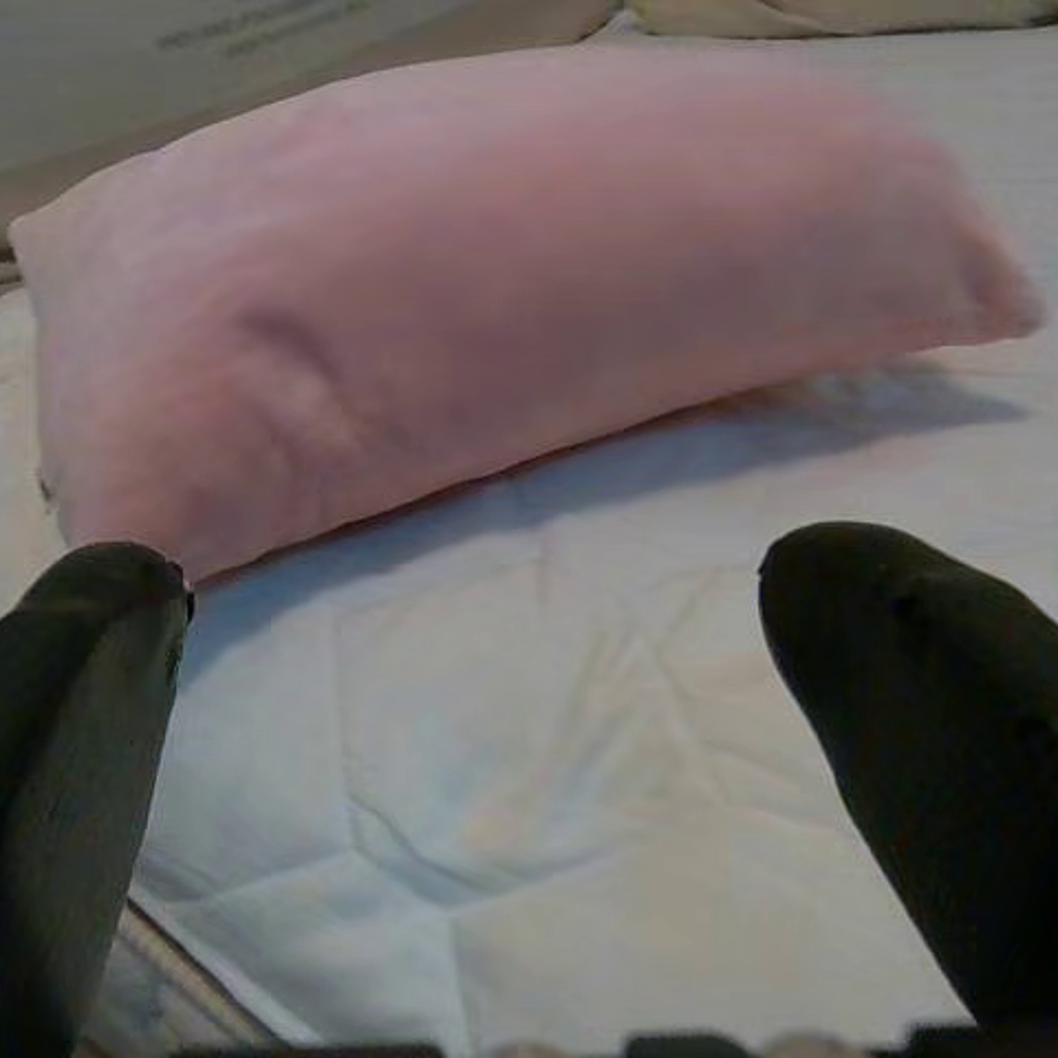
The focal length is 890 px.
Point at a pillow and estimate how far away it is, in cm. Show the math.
Pixel: (400, 285)
Edge pixels: (41, 399), (922, 137)
Span in the image = √((922 - 41)² + (399 - 137)²) = 919 px
Real span ≈ 32.9 cm
Depth = focal length · real span / span in the image = 890 · 32.9 / 919 = 31.9 cm
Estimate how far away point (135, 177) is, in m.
0.341
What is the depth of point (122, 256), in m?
0.314
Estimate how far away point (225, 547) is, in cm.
31.1
